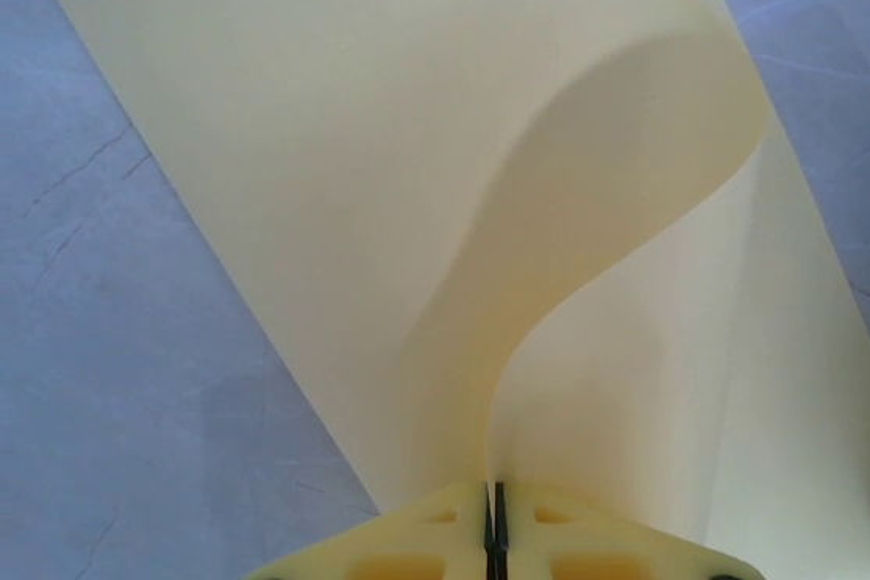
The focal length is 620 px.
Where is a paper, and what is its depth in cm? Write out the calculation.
Pixel: (449, 130)
Endpoints: (285, 361), (757, 75)
Apparent size = sqrt((757 - 285)^2 + (361 - 75)^2) = 552 px
Real size: about 9.6 cm
Depth = focal length * real size / apparent size = 620 * 9.6 / 552 = 10.8 cm
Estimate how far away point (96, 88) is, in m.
0.089
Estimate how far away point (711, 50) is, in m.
0.108
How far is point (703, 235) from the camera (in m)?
0.110
